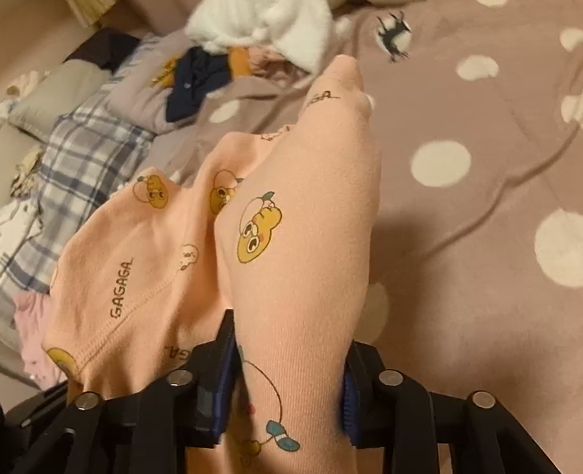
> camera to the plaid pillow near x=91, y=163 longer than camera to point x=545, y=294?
yes
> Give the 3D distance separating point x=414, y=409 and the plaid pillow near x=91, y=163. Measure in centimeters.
approx 89.4 cm
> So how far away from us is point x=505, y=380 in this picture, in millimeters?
It's about 164 mm away.
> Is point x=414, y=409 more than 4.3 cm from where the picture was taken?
yes
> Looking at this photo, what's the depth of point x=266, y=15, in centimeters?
Estimated at 48.4 cm.
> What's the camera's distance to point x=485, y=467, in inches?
1.7 in.
